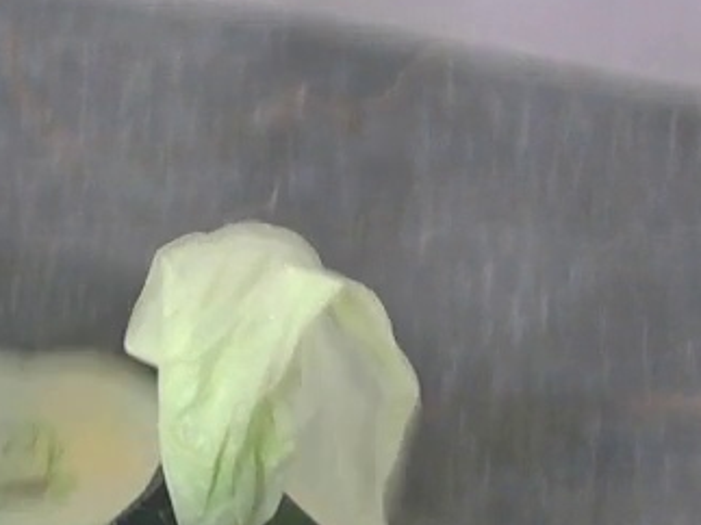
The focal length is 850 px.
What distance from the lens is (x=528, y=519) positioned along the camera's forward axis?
41.1 cm

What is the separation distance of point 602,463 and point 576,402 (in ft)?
0.101

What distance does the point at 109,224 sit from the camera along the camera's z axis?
0.453 metres

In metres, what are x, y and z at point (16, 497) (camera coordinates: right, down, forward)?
(-0.158, 0.111, 0.378)

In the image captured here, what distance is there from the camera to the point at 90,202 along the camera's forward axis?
1.498 ft

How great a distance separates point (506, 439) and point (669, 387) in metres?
0.081

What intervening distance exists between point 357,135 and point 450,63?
64 mm

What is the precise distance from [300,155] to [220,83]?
0.063m

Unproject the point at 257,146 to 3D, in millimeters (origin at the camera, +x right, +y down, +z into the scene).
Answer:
(-51, -63, 464)

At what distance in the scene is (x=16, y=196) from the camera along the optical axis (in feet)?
1.504

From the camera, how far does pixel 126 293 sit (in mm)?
443

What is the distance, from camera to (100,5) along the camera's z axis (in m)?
0.489

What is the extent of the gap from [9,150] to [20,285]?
80 millimetres

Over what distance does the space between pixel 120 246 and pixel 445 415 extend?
0.192 m

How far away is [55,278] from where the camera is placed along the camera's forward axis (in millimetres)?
445

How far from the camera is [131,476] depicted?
0.391 metres

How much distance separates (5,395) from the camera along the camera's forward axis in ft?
1.368

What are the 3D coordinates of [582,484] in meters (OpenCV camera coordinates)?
(0.109, 0.106, 0.415)
